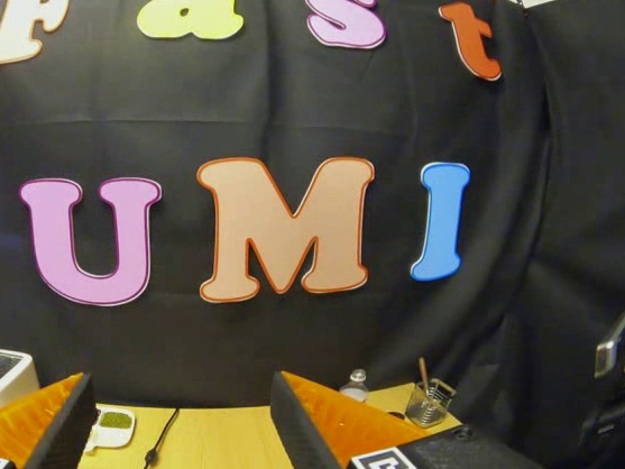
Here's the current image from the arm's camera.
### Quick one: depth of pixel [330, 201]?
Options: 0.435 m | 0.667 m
0.667 m

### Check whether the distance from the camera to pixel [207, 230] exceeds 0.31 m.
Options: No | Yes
Yes

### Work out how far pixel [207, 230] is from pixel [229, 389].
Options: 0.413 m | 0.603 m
0.413 m

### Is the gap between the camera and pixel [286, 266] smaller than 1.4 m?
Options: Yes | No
Yes

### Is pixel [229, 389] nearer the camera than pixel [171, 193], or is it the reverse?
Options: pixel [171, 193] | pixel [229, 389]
pixel [171, 193]

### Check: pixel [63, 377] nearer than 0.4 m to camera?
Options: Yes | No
No

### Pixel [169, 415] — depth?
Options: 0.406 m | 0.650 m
0.650 m

